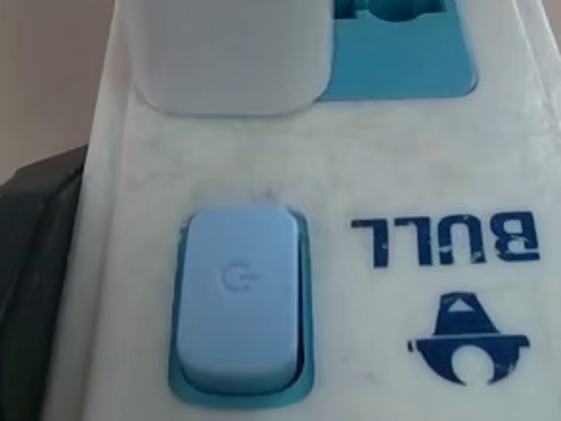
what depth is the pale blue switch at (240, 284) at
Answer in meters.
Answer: about 0.07 m
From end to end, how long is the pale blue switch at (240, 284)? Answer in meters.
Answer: about 0.02 m
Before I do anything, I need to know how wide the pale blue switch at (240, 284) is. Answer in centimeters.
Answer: about 1 cm
